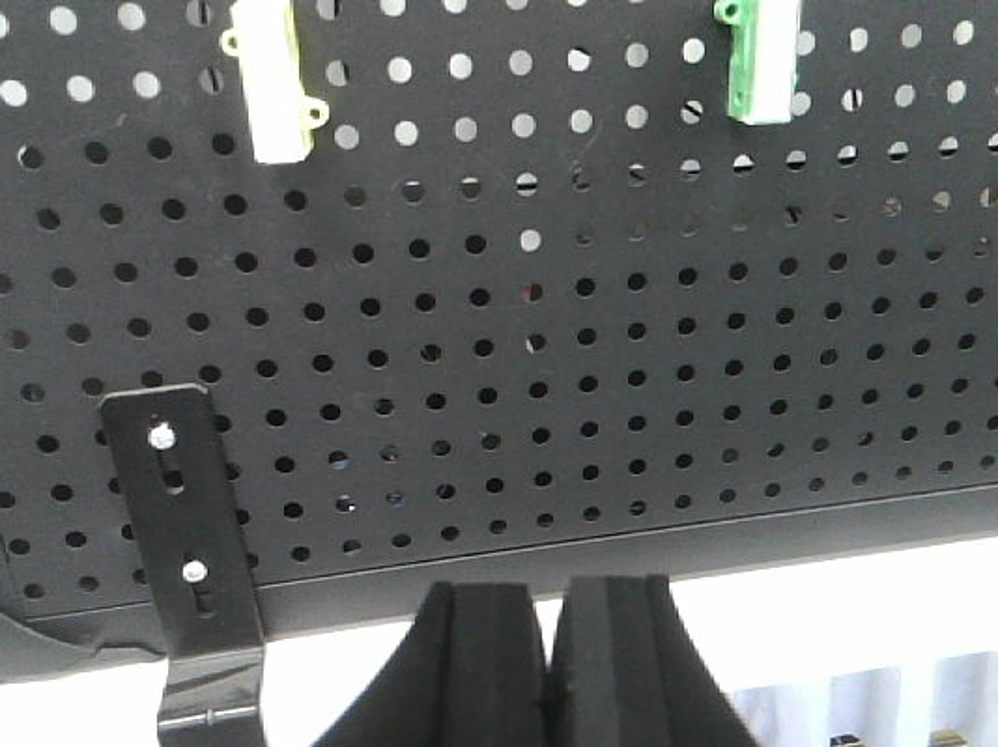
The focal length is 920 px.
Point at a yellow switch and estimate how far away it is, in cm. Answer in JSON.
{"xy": [279, 84], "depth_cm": 22.5}
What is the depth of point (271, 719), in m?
0.282
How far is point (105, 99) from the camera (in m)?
0.231
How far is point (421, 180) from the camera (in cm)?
25.0
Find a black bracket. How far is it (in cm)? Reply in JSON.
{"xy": [185, 533], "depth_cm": 27.6}
